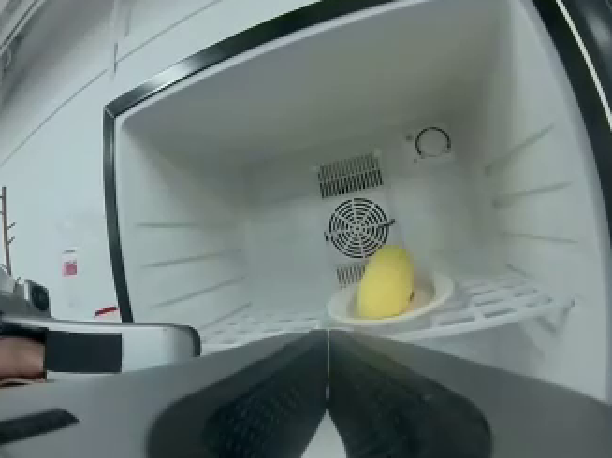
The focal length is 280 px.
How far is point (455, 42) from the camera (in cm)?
21.4
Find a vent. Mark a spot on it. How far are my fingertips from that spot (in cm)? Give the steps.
Where the fingertips would meet: at (318, 326), depth ≈ 10.7 cm
Vent: at (358, 174), depth ≈ 38.6 cm
Forward = object depth - fingertip depth = 38.6 - 10.7 = 27.9 cm
Right of the fingertips ≈ 3.8 cm
Down from the fingertips ≈ -7.9 cm
Straight-line distance = sqrt(forward^2 + right^2 + down^2) = sqrt(27.9^2 + 3.8^2 + (-7.9)^2) = 29.2 cm
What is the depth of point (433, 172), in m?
0.362
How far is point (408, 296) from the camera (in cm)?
25.2
